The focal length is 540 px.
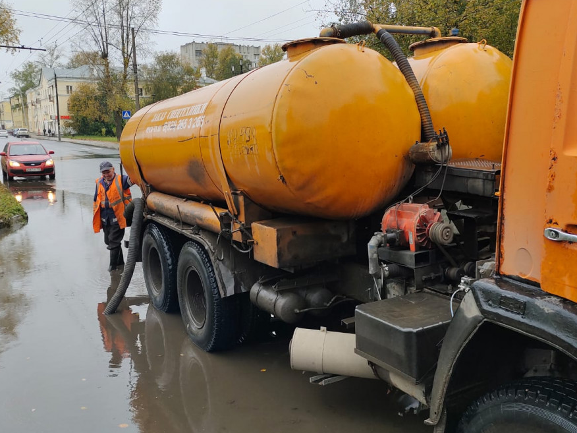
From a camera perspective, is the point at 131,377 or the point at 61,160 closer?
the point at 131,377

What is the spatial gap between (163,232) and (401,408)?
345 cm

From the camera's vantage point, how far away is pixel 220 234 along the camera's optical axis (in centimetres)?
431

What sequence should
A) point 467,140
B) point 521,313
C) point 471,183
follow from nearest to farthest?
1. point 521,313
2. point 471,183
3. point 467,140

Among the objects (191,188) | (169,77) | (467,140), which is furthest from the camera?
(169,77)

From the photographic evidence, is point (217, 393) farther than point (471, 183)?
Yes

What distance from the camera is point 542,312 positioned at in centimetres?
189

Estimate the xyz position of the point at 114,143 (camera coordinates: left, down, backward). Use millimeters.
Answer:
(15098, -6338, -46544)

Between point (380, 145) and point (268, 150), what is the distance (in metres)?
0.70

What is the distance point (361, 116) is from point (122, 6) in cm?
4614

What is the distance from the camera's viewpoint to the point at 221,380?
14.3 ft

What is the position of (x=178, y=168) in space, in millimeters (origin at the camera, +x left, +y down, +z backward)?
(1064, -464, -5179)

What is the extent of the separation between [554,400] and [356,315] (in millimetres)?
1038

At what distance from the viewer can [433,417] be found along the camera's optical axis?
2.34 meters

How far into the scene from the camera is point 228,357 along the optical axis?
4.79m

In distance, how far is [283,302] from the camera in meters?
3.90

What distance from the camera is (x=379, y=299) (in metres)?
3.30

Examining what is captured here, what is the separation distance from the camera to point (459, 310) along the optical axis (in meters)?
2.23

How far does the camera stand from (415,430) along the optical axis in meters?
3.52

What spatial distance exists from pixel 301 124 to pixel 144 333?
3328 millimetres

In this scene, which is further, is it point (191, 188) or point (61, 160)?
point (61, 160)

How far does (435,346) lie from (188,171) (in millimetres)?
3117

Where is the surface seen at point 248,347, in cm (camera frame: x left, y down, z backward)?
(37, 122, -498)
